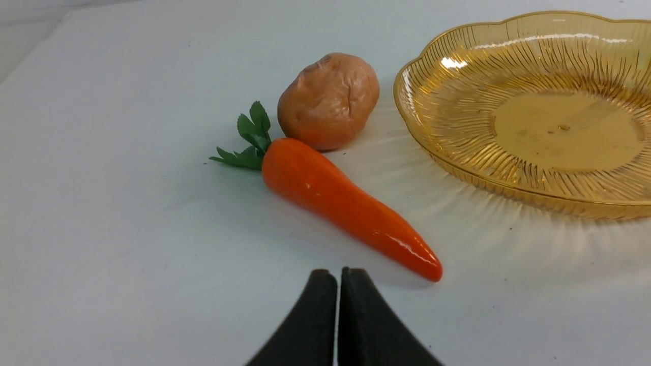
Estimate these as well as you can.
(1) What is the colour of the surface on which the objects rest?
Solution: White
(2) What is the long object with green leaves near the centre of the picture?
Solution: A carrot, possibly artificial
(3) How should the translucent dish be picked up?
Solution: Gently, by its rim
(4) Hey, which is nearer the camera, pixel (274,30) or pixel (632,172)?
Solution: pixel (632,172)
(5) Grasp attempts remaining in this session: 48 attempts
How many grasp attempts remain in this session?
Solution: There are 48 grasp attempts remaining in this session.
